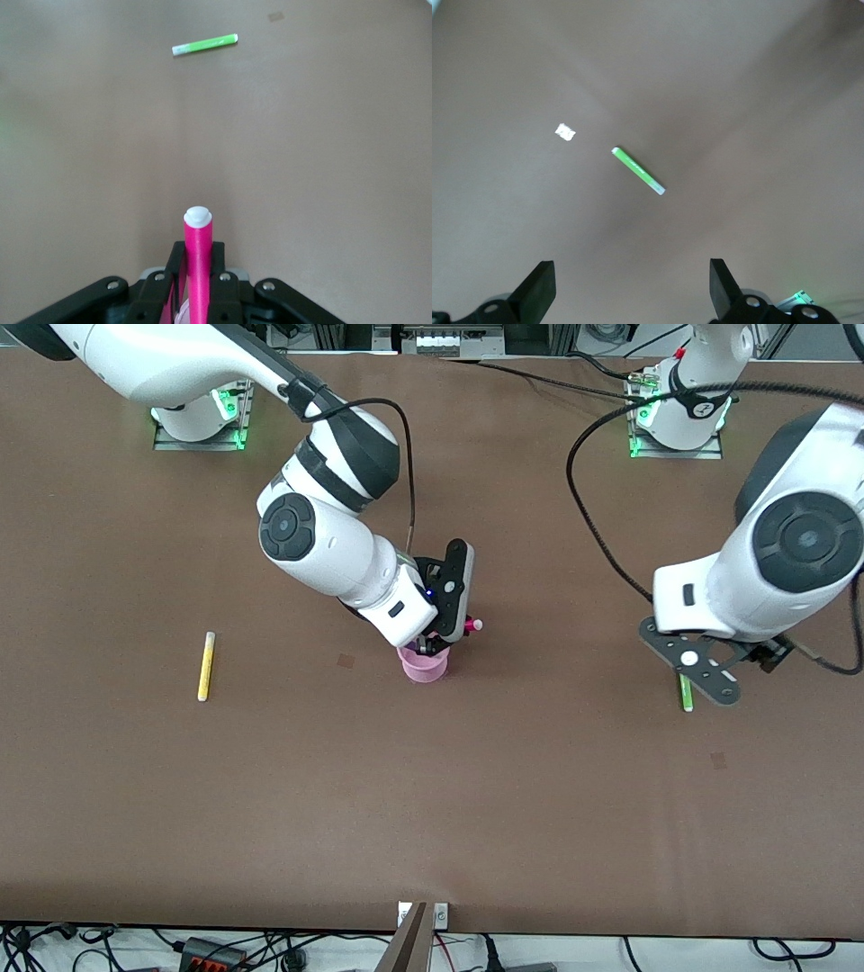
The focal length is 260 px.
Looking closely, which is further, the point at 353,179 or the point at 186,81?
the point at 186,81

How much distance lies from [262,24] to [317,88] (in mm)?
187

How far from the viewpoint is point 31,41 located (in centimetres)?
59.8

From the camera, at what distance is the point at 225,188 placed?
0.405 meters

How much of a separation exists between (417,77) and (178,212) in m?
0.454

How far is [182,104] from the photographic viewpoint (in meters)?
0.475

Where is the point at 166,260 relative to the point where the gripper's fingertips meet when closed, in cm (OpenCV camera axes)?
(-6.3, 8.0, 21.1)

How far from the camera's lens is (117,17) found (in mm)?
592

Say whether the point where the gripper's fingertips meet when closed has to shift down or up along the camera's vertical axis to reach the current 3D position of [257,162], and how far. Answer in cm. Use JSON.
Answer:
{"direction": "up", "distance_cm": 6.1}

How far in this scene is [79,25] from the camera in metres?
0.599

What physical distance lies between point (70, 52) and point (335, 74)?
54.8 cm

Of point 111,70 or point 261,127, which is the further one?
point 111,70

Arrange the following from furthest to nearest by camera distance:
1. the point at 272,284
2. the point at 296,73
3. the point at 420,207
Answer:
1. the point at 296,73
2. the point at 420,207
3. the point at 272,284

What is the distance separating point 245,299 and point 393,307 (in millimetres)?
317

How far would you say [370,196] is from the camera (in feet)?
1.221

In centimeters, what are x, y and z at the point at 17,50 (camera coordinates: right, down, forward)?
(-45.7, -25.6, 59.1)

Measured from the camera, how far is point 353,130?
415 millimetres

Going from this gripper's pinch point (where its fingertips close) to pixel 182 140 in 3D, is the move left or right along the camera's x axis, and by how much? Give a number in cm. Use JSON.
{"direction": "left", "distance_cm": 4.9}

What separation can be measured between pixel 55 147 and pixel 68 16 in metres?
0.355

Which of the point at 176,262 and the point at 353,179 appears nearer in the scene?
the point at 176,262

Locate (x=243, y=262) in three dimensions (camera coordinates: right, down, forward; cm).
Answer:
(3.6, 13.8, 36.0)

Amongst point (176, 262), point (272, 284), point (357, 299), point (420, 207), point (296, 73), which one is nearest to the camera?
point (272, 284)

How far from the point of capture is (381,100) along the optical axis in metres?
0.428

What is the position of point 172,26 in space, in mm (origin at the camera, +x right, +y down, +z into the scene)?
(-97, -295, 559)

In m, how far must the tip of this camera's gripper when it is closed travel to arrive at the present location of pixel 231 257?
0.216

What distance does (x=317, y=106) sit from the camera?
439 mm

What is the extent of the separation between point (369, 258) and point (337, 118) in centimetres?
21.6
